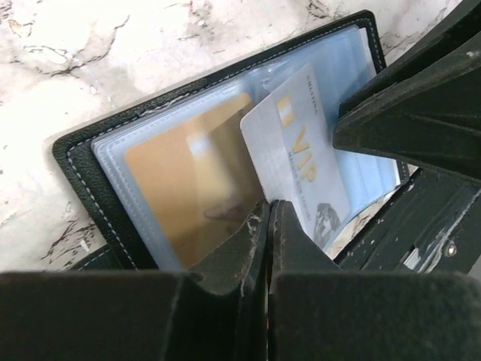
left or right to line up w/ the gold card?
left
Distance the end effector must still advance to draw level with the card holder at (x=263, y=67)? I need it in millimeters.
51
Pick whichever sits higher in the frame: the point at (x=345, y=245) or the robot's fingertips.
the robot's fingertips
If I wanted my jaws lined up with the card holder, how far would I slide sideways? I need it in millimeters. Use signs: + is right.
-5
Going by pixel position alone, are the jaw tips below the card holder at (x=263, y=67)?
yes
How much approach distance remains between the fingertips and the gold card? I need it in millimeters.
9
